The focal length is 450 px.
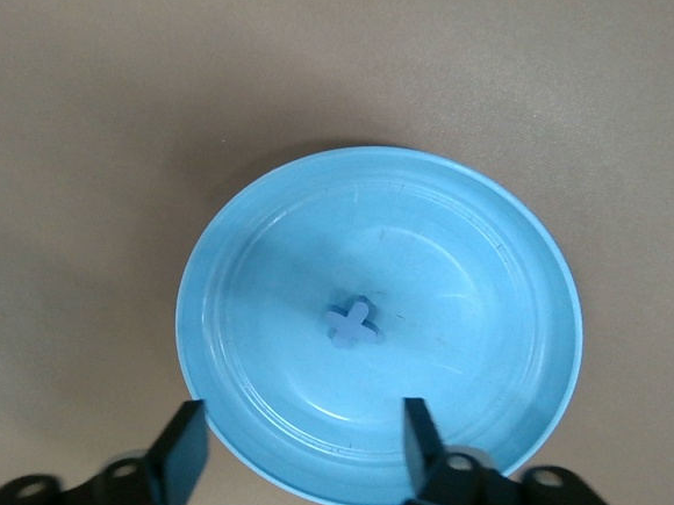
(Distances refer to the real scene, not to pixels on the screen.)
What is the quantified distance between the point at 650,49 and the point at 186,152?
215 mm

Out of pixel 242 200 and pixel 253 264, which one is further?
pixel 253 264

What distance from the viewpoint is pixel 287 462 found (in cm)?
25.2

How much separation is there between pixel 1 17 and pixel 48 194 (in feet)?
0.28

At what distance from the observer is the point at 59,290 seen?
0.26 m

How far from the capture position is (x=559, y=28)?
193 millimetres

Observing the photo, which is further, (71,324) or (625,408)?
(71,324)

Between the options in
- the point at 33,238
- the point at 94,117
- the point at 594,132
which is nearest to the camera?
the point at 594,132

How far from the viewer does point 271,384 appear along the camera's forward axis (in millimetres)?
250

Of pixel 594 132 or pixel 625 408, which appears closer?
pixel 594 132

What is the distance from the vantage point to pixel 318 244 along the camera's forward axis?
22.6 cm

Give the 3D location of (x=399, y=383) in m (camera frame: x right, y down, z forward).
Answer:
(0.034, 0.071, 0.243)

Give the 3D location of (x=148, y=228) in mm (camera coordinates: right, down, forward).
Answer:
(-101, -13, 239)

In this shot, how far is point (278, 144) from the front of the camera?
22.0 centimetres

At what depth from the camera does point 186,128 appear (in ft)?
0.73

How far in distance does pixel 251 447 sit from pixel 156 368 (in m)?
0.07

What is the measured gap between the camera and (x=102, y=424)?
0.28 m

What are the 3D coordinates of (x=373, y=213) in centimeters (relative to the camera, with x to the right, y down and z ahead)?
(1.8, -1.9, 21.7)

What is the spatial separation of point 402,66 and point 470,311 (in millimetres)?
123

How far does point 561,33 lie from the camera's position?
0.19 meters

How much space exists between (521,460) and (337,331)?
0.11m

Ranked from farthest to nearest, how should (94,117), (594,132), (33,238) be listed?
(33,238), (94,117), (594,132)

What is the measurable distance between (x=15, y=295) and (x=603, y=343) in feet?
1.07
